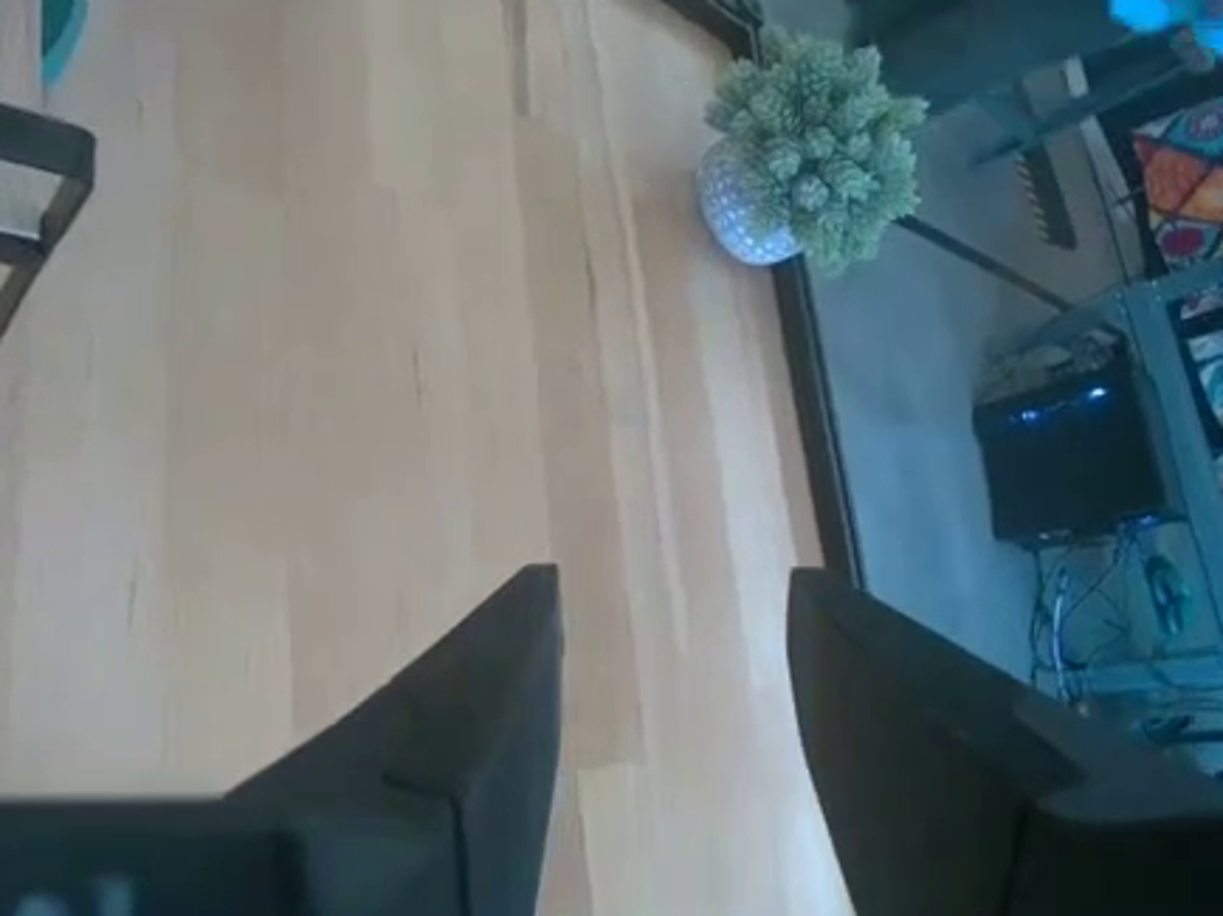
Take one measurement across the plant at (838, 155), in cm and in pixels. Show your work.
Physical size ≈ 14.6 cm
Edge pixels: (733, 66), (908, 214)
Size in pixels = √((908 − 733)² + (214 − 66)²) = 229 px
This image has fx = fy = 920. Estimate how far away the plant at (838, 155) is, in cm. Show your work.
Distance from the camera = focal length × physical size / size in pixels = 920 × 14.6 / 229 = 58.7 cm
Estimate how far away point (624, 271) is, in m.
0.567
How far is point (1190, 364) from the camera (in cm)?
296.3
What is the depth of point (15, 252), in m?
0.186
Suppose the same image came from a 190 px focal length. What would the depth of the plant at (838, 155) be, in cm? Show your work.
Distance from the camera = focal length × physical size / size in pixels = 190 × 14.6 / 229 = 12.1 cm
